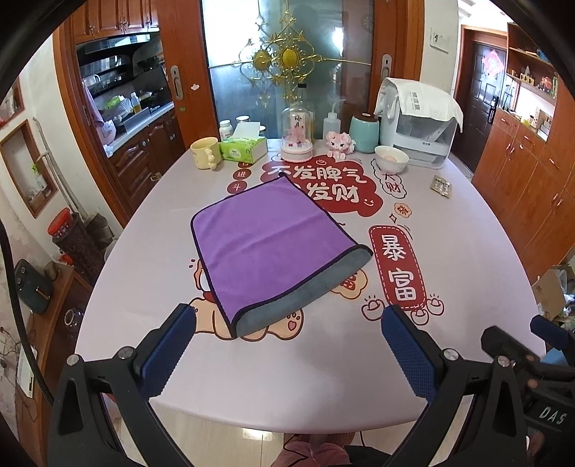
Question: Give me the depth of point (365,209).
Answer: 52 centimeters

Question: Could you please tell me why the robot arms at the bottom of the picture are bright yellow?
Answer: The robot arms are actually black, not bright yellow.

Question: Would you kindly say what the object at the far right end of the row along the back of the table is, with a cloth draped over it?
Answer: A white countertop appliance

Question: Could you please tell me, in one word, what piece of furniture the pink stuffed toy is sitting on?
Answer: Table

